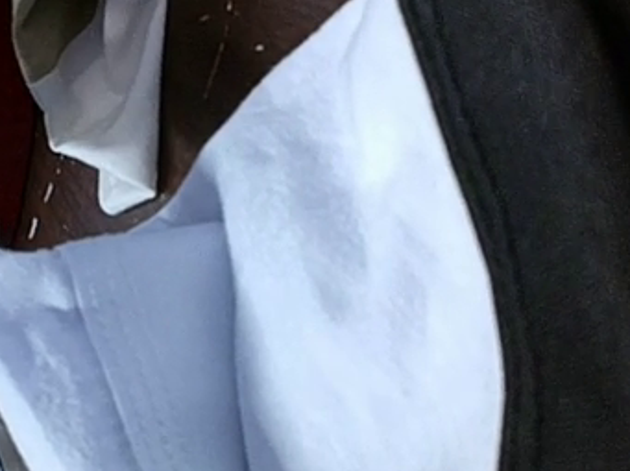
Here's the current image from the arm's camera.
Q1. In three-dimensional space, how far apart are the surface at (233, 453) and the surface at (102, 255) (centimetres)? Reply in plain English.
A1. Between the surface at (233, 453) and the surface at (102, 255), the distance is 3.6 cm.

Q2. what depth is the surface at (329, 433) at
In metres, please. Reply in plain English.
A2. The camera is separated from the surface at (329, 433) by 0.078 m.

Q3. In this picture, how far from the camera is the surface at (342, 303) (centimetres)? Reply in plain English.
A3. Looking through the camera, the surface at (342, 303) is about 7.8 cm away.

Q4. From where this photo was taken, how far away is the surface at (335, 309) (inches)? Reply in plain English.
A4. Relative to the camera, the surface at (335, 309) sits at a depth of 3.1 in.

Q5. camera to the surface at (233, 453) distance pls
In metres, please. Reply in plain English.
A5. The depth of the surface at (233, 453) is 0.086 m.

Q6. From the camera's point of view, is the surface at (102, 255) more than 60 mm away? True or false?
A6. true

